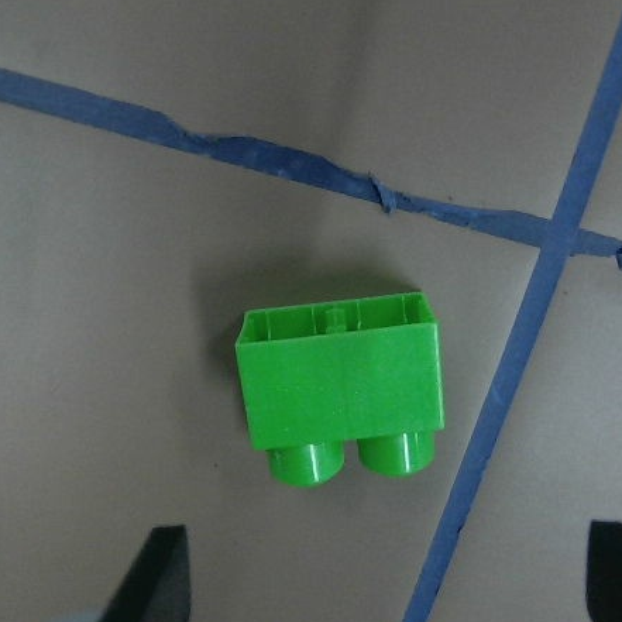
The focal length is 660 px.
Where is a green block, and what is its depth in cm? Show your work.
Pixel: (334, 373)
Opposite edges: (246, 402), (440, 380)
Size in pixels = √((440 - 246)² + (402 - 380)²) = 195 px
Physical size ≈ 6.0 cm
Depth = focal length · physical size / size in pixels = 660 · 6.0 / 195 = 20.3 cm
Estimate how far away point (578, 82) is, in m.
0.208
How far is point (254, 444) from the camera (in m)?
0.208
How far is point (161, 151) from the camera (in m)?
0.212
